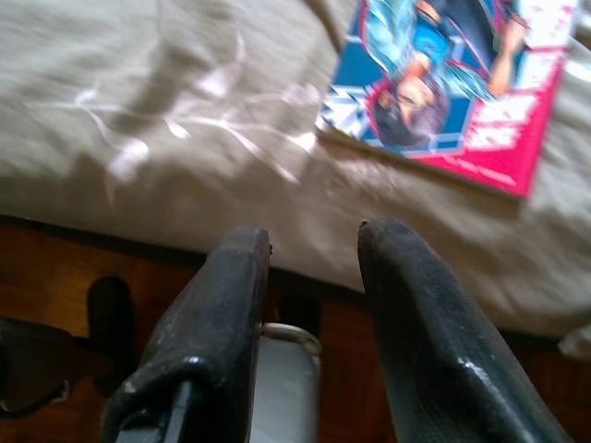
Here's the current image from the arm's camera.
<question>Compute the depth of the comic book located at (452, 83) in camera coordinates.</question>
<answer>25.2 centimeters</answer>
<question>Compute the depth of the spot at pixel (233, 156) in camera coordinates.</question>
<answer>24.8 centimeters</answer>
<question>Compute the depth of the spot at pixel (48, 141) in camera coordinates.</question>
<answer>25.0 centimeters</answer>
